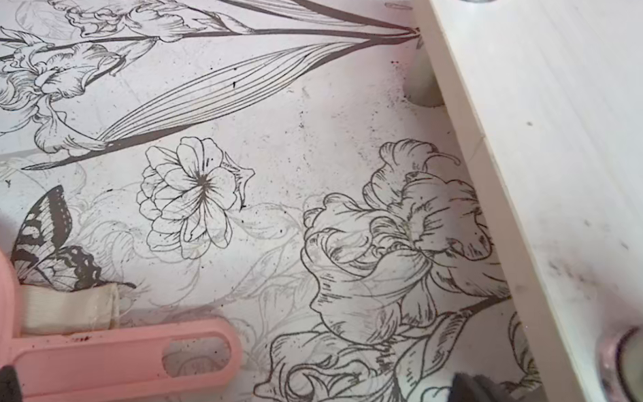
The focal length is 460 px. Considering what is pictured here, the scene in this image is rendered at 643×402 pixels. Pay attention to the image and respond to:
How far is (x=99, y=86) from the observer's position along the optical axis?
9.32 inches

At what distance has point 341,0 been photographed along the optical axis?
304 mm

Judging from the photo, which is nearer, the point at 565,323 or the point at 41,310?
the point at 565,323

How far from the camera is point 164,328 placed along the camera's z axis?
0.166 m

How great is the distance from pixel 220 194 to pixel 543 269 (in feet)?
0.426

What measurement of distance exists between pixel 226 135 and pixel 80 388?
0.125 metres

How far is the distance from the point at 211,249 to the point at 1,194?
104mm

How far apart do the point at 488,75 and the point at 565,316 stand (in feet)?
0.274

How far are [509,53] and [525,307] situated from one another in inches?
3.62

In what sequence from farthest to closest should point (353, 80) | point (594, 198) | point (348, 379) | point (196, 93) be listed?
point (353, 80)
point (196, 93)
point (348, 379)
point (594, 198)

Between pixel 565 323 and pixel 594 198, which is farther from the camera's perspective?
pixel 594 198

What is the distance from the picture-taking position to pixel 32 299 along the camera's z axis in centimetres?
16.8

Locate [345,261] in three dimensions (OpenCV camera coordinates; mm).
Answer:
(8, 23, 204)

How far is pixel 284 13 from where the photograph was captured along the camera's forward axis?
291mm

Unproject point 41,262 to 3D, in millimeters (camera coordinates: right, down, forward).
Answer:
(-119, 25, 181)

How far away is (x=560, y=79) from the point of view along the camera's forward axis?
18.0 cm

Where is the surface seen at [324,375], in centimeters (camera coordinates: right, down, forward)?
(-0.1, 5.8, 17.8)

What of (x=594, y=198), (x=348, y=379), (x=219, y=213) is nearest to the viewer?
(x=594, y=198)

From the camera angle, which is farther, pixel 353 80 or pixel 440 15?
pixel 353 80

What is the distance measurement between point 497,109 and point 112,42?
8.52 inches

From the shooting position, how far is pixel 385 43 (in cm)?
28.5

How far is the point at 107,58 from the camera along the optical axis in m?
0.249

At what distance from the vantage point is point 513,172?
155 mm
